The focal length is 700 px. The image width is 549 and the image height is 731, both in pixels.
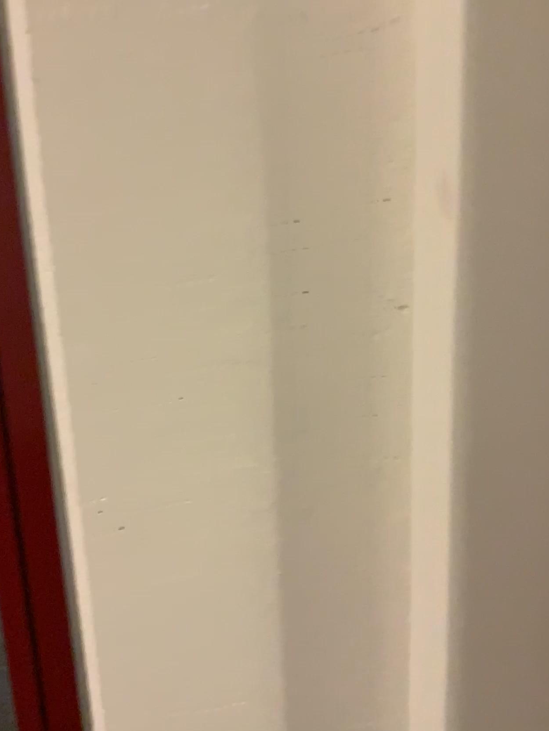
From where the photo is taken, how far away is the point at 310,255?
757 millimetres

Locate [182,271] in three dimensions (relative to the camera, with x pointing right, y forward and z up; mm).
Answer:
(-98, 739, 100)

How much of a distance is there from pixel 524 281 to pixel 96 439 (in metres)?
0.48

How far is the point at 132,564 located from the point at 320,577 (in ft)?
0.75

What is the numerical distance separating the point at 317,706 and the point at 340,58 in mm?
785

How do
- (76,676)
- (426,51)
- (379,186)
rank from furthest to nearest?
(76,676) → (379,186) → (426,51)

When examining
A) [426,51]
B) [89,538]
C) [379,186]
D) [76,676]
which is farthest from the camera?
[76,676]

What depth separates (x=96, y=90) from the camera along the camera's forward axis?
2.22ft

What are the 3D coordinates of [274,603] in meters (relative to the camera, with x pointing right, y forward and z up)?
(0.00, 0.87, -0.29)

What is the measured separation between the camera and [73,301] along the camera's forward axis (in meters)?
0.73

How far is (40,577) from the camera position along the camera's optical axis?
1.47 metres

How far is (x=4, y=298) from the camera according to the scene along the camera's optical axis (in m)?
1.31

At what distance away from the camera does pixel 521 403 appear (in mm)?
732

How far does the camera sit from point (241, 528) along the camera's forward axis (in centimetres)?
83

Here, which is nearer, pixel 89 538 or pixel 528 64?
pixel 528 64

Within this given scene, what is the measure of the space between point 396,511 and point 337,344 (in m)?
0.23

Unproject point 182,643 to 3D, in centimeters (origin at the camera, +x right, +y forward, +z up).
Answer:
(-11, 86, -34)

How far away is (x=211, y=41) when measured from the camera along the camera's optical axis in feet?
2.23

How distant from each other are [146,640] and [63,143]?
577mm

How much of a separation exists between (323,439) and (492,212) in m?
0.32

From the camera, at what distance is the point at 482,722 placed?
2.77 feet

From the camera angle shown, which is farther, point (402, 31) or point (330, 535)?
point (330, 535)
